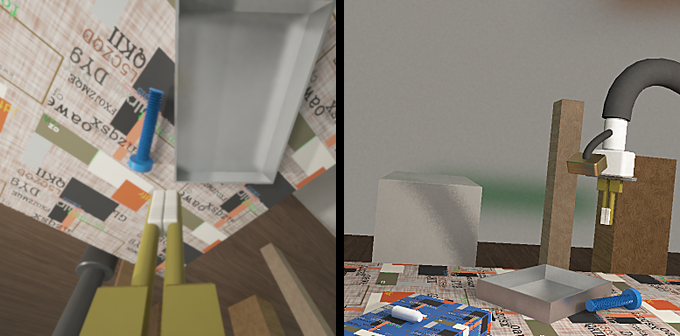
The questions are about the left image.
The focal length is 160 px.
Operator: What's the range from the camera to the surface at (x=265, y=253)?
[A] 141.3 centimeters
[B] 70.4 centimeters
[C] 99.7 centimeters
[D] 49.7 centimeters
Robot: A
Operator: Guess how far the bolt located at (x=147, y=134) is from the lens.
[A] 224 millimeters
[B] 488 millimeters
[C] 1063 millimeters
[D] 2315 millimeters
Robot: A
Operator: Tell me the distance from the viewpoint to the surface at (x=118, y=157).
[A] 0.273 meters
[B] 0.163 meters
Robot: A
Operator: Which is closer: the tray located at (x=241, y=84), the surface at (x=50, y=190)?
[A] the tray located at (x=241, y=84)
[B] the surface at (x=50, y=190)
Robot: A
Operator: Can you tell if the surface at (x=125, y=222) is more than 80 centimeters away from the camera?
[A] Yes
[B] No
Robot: B
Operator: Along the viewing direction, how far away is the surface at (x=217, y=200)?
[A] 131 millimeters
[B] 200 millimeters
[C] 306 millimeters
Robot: C
